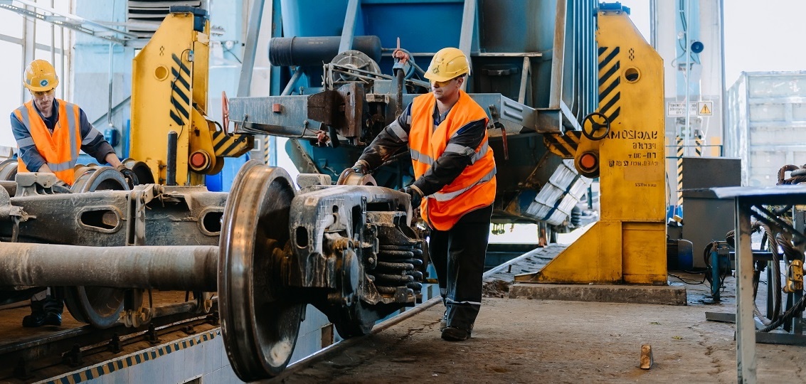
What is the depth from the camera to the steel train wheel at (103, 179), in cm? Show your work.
Edge pixels: (70, 188), (129, 185)
True size across the view ~ 32.0 cm
Size in pixels = sqrt((129 - 70)**2 + (188 - 185)**2) = 59 px
Focal length ~ 780 px
Distance = focal length * true size / size in pixels = 780 * 32.0 / 59 = 423.1 cm
